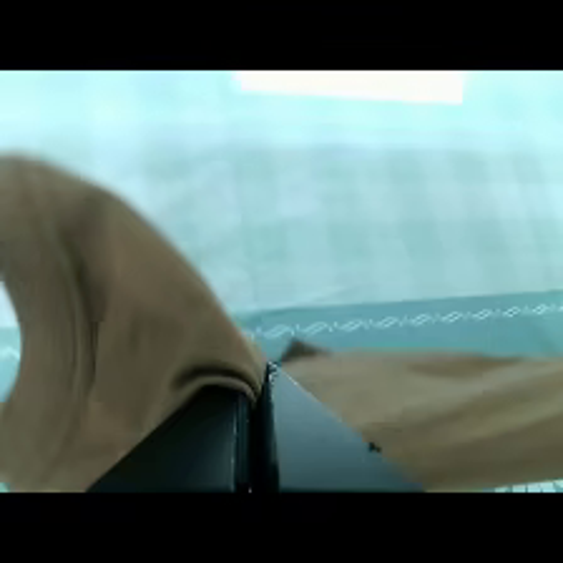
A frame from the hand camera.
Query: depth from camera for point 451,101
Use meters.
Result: 0.631 meters
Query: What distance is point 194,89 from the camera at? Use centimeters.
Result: 53.9 centimeters
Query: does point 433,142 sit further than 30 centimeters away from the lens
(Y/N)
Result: Y
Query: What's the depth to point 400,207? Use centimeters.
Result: 57.3 centimeters
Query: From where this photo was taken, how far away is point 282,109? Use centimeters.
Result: 56.2 centimeters
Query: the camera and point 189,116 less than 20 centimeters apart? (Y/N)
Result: N
